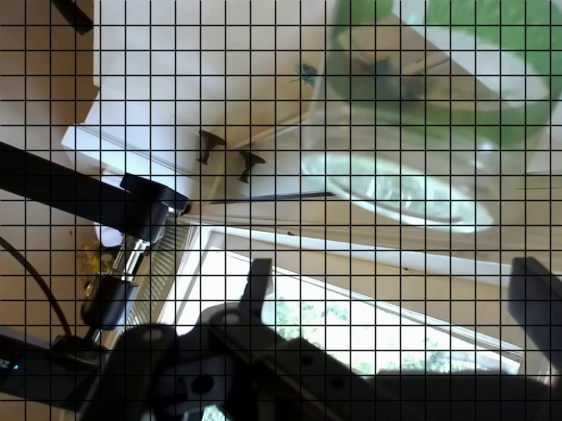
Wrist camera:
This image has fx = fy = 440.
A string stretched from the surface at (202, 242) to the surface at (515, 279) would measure 50.6 inches.
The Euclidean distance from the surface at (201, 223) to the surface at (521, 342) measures 35.5 inches.
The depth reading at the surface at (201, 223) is 46.0 inches.
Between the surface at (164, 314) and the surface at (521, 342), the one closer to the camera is the surface at (521, 342).
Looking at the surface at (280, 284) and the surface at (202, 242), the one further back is the surface at (202, 242).
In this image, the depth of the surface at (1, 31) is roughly 78.4 inches.
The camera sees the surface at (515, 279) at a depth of 5.9 inches.
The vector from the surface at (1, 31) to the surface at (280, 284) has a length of 73.7 inches.
